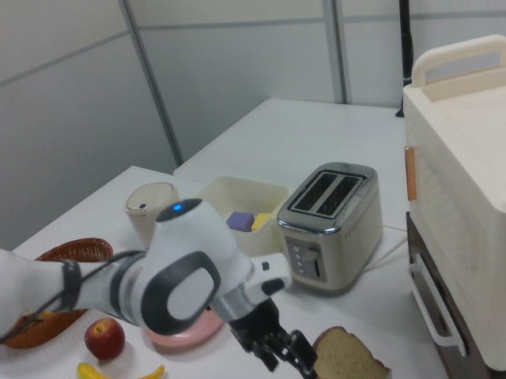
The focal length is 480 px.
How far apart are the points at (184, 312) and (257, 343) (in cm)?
19.8
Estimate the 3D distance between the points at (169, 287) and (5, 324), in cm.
18.1
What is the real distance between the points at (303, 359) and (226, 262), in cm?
19.4
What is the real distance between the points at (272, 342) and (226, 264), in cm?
16.4
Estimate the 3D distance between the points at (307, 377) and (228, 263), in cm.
24.0
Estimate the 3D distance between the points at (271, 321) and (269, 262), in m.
0.088
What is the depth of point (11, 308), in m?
0.477
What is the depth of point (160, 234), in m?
0.624
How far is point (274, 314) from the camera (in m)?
0.717
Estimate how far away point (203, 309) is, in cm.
61.8
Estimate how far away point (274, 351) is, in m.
0.730
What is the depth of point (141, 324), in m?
0.609
